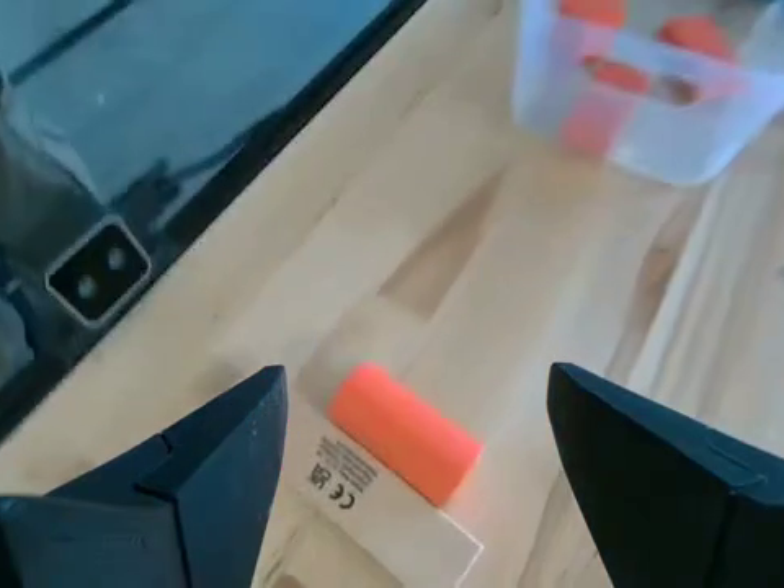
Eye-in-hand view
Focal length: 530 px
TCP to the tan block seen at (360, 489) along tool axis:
0.079 metres
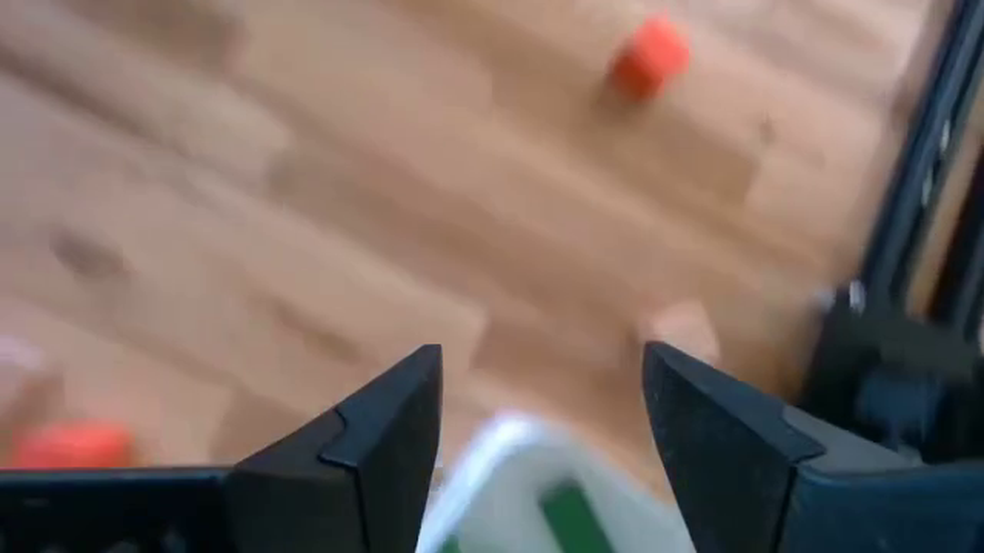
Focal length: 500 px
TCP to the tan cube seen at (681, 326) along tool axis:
0.150 metres
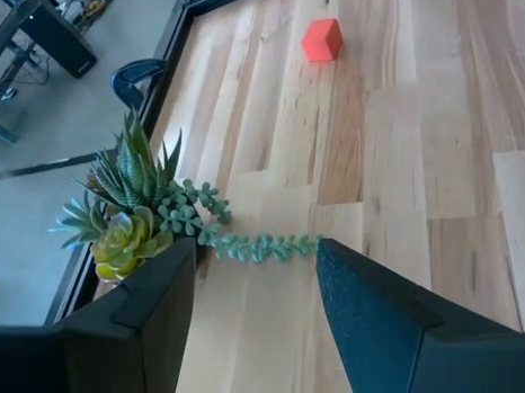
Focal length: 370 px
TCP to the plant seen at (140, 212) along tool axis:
0.179 metres
